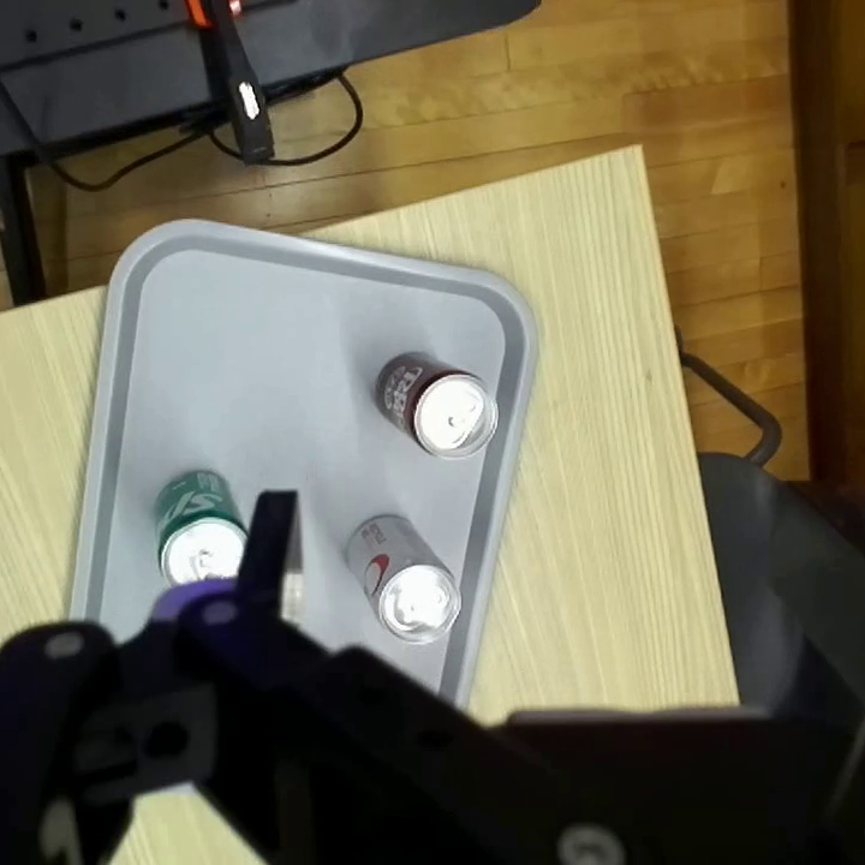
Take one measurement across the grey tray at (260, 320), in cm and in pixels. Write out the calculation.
Real span ≈ 30.3 cm
Edges: (94, 416), (507, 494)
Span in pixels = sqrt((507 - 94)^2 + (494 - 416)^2) = 420 px
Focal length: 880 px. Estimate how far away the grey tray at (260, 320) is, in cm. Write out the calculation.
Depth = focal length * real span / span in pixels = 880 * 30.3 / 420 = 63.5 cm
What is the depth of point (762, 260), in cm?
147.4
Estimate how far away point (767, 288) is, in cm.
148.5
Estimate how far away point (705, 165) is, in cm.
142.3
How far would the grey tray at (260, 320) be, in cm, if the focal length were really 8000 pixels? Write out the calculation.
Depth = focal length * real span / span in pixels = 8000 * 30.3 / 420 = 577.1 cm
